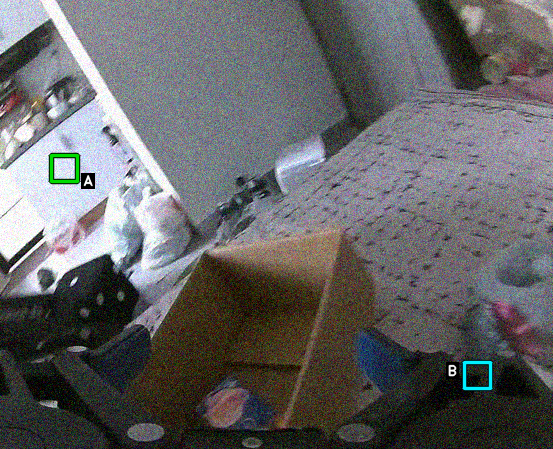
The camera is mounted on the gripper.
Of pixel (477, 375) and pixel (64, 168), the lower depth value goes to pixel (477, 375).
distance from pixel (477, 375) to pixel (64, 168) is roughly 256.8 cm
